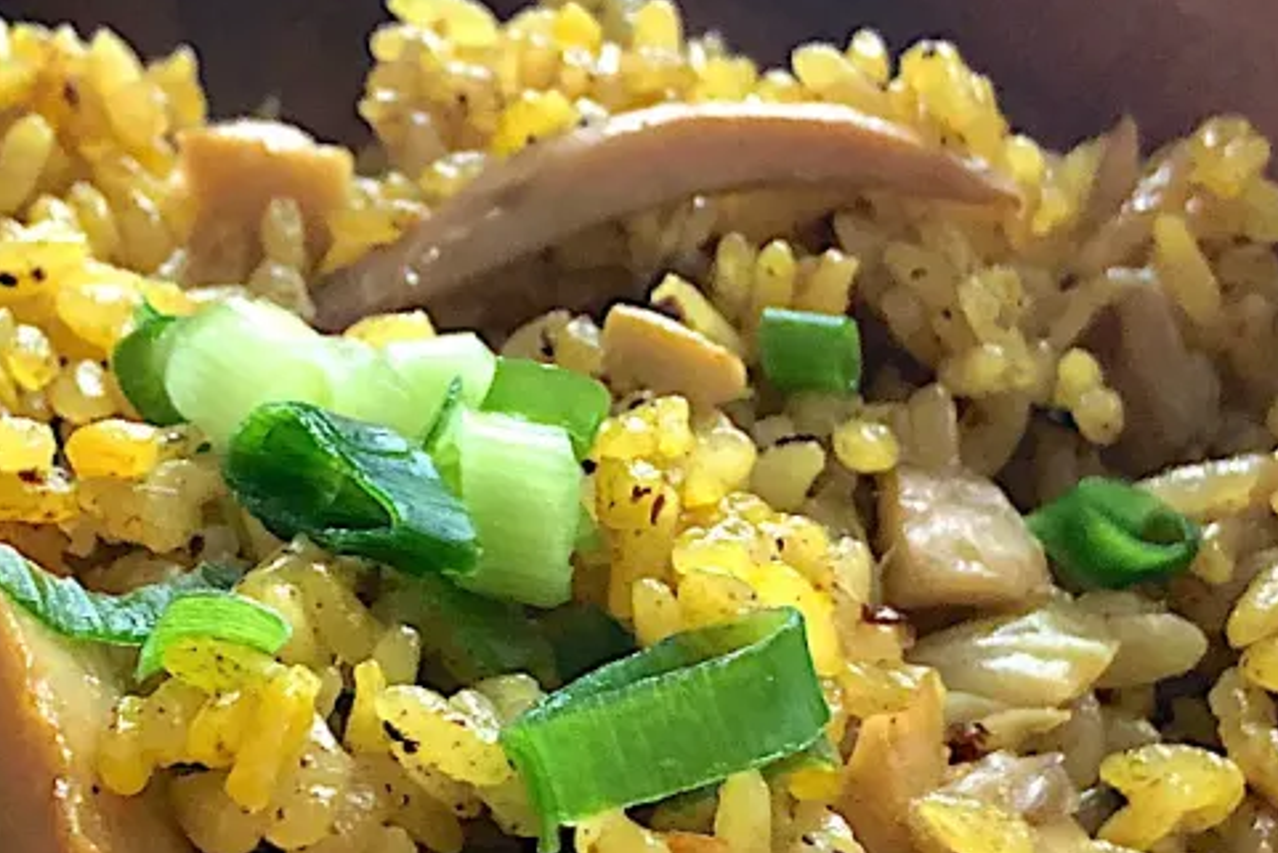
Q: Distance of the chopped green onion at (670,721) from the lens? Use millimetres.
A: The camera is 229 millimetres from the chopped green onion at (670,721).
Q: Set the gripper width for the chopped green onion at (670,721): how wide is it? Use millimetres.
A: That'd be about 9 millimetres.
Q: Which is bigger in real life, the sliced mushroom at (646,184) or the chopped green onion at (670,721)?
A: The sliced mushroom is bigger.
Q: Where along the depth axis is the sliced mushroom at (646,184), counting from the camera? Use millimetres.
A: Looks like 270 millimetres.
